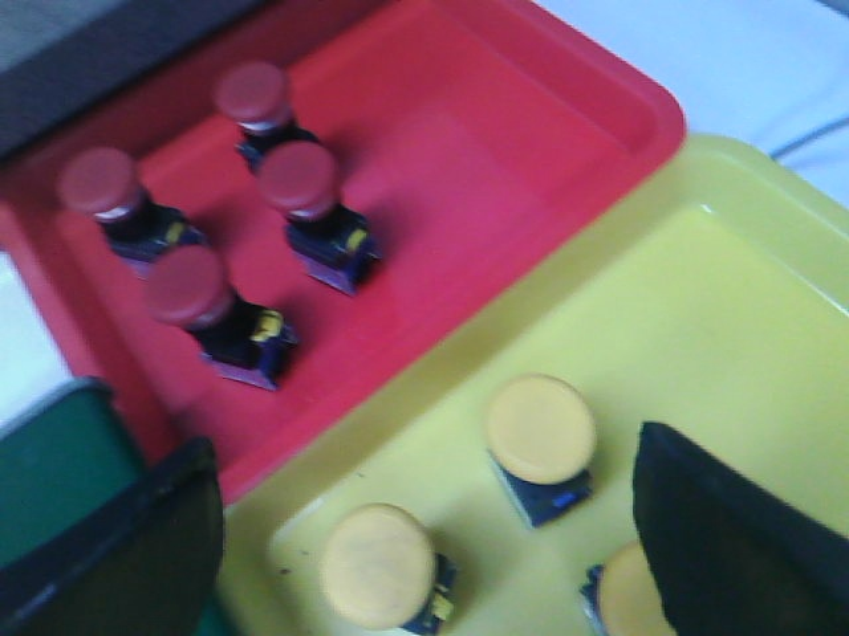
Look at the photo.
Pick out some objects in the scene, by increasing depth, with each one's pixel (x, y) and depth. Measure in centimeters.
- bottle with yellow cap: [621, 596], 20.0 cm
- bottle with yellow cap: [381, 570], 20.8 cm
- bottle with yellow cap: [540, 433], 22.1 cm
- bottle with red cap: [190, 289], 26.9 cm
- bottle with red cap: [104, 184], 30.4 cm
- bottle with red cap: [336, 245], 31.6 cm
- yellow tray: [710, 302], 31.7 cm
- bottle with red cap: [256, 94], 31.8 cm
- red tray: [474, 138], 38.8 cm

